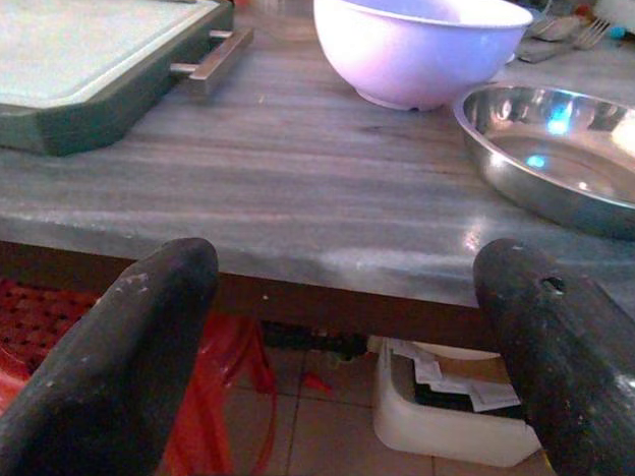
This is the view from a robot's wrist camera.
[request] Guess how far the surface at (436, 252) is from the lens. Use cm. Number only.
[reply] 17
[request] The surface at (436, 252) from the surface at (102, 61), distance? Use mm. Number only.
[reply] 225
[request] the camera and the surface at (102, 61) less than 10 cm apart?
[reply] No.
